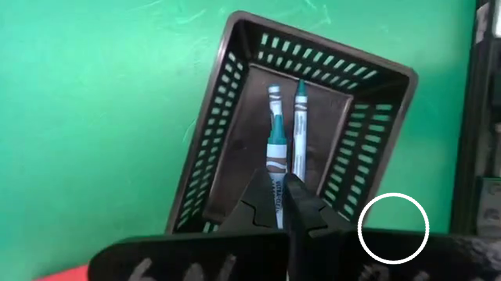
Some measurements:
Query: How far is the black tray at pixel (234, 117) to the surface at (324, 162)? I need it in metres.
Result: I'd say 0.077m.
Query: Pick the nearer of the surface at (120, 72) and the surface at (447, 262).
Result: It's the surface at (447, 262).
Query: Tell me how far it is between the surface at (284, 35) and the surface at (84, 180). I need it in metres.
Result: Around 0.184m, point to point.
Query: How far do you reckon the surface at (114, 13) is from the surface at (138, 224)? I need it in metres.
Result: Around 0.162m.
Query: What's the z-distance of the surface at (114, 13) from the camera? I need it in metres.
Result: Roughly 0.183m from the viewpoint.
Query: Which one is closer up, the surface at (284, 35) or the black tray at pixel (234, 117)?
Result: Pretty sure it's the surface at (284, 35).
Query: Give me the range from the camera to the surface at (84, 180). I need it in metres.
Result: About 0.198m from the camera.
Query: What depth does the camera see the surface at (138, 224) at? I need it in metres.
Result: The surface at (138, 224) sits about 0.203m away.
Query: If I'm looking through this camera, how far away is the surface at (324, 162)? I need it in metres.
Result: 0.198m, roughly.
